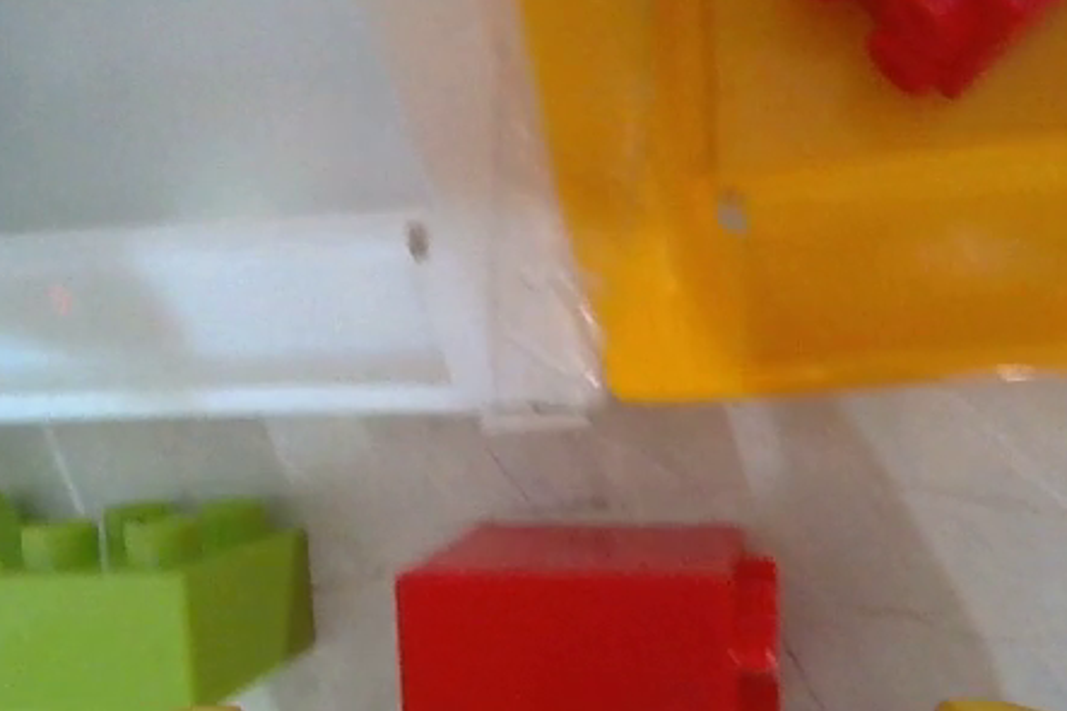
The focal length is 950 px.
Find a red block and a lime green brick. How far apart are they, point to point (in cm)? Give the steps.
Red block: pixel (591, 700), depth ≈ 10.4 cm
Lime green brick: pixel (174, 620), depth ≈ 11.6 cm
Gap in the image plane ≈ 5.1 cm
Depth gap = 11.6 − 10.4 = 1.2 cm
Straight-line distance = √(gap in the image plane² + depth gap²) = √(5.1² + 1.2²) = 5.2 cm
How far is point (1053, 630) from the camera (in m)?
0.123
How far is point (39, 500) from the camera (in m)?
0.156
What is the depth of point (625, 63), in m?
0.068
